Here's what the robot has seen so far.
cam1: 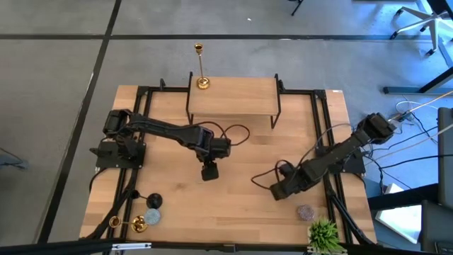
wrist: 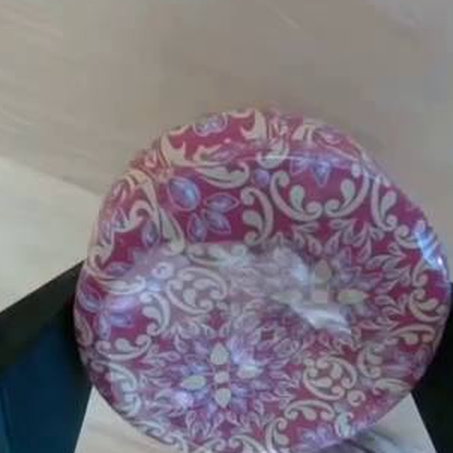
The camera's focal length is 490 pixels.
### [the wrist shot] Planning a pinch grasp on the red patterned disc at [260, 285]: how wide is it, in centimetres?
6.1

